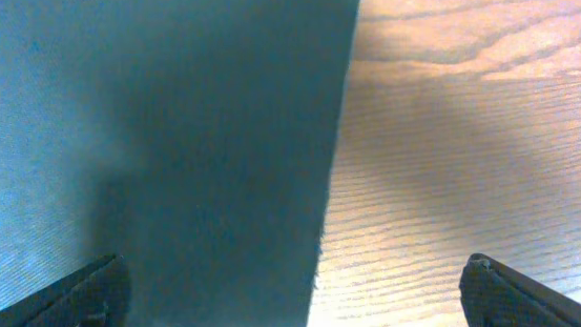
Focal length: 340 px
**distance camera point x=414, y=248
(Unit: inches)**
8.3 in or so.

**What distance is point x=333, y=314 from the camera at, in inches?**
About 7.8 in.

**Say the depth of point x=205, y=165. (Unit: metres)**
Looks like 0.190 m.

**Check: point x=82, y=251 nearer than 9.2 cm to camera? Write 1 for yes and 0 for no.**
0

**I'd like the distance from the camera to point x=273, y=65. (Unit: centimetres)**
Somewhere near 20.7 cm.

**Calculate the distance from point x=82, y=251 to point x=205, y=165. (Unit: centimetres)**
About 7.4 cm, straight-line.

